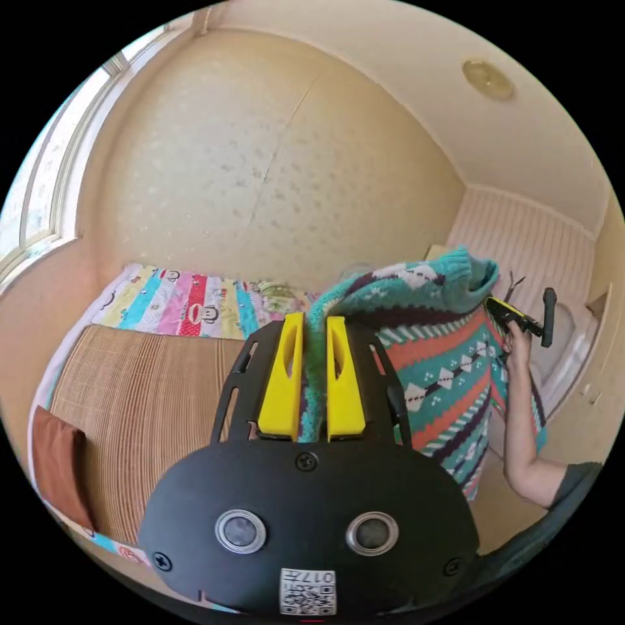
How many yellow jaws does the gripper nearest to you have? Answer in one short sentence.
It has two yellow jaws.
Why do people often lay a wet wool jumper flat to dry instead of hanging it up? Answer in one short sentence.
Wet wool is heavy and can stretch out of shape when hung.
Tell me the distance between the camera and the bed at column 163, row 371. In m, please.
0.56
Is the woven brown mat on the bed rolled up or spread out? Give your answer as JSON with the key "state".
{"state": "spread out"}
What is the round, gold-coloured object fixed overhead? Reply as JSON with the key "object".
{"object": "ceiling light"}
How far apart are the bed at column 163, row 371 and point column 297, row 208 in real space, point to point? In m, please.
1.58
